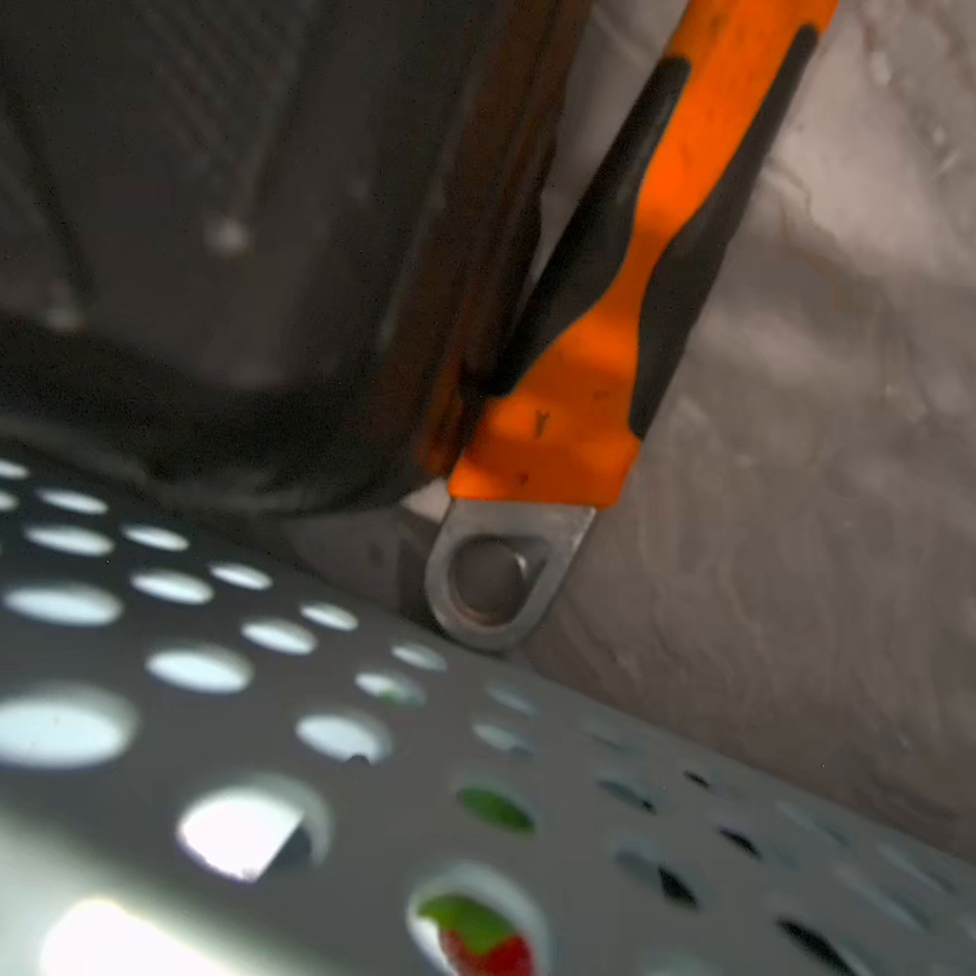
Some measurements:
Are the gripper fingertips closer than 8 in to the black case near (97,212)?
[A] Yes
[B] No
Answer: A
